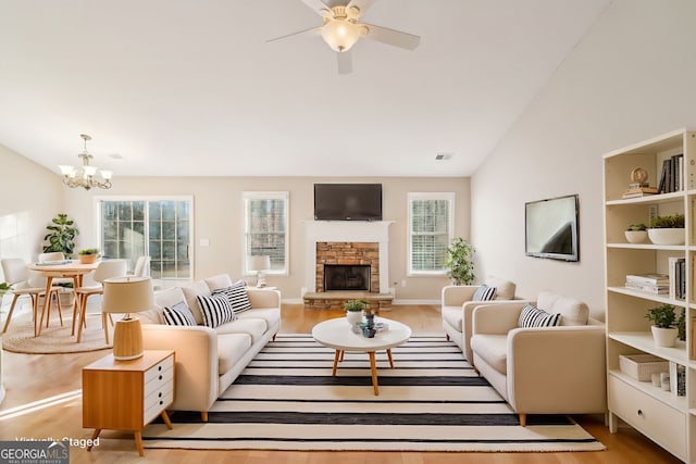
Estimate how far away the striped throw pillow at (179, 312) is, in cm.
311.3
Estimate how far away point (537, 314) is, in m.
3.227
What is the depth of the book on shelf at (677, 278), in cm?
214.3
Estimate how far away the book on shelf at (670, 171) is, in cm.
225.0
